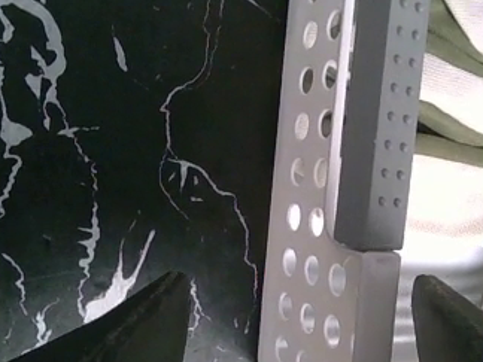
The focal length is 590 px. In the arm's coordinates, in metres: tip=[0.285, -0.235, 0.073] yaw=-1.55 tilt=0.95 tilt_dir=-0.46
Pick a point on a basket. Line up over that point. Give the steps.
Basket: pixel (336, 349)
Going straight down, the gripper lands at: (206, 258)
Gap right in the picture ≈ 0.008 m
Gap up in the picture ≈ -0.016 m
Picture right, in the arm's axes = (cos(yaw), sin(yaw)) = (cos(-1.55), sin(-1.55)) = (0.021, -1.000)
Picture up, in the arm's axes = (-sin(yaw), cos(yaw)) = (1.000, 0.021)
Move = gap right * picture right + gap up * picture up = 0.008 * (0.021, -1.000) + (-0.016) * (1.000, 0.021) = (-0.016, -0.008) m
New position = tip + move = (0.285, -0.235) + (-0.016, -0.008) = (0.269, -0.243) m
Length of the move = sqrt((-0.016)^2 + (-0.008)^2) = 0.018 m
Already lined up (within 0.02 m)? 0.018 < 0.02, so yes
